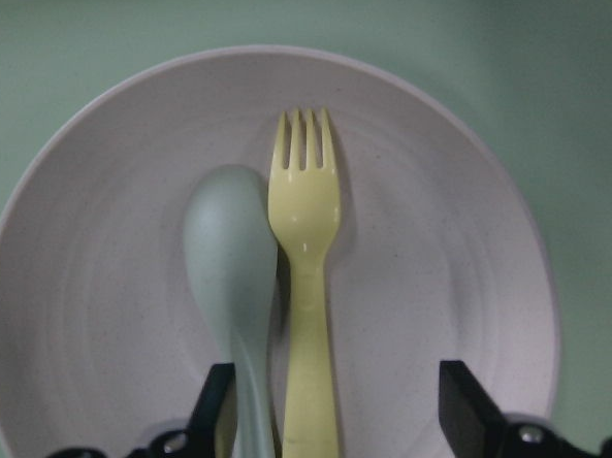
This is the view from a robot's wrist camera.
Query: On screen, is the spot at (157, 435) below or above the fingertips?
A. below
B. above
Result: A
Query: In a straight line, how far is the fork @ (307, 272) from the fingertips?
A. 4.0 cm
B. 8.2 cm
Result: A
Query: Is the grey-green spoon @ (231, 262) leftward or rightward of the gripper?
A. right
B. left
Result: B
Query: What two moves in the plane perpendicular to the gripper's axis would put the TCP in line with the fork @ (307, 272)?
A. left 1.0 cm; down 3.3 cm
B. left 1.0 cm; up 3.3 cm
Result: B
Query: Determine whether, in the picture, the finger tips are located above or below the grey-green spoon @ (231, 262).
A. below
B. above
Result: A
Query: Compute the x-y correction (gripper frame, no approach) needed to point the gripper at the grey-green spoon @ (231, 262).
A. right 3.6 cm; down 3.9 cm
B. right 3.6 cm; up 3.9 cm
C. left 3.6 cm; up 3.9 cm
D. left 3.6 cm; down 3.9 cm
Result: C
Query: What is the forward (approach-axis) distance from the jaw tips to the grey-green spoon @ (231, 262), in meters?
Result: 0.013 m
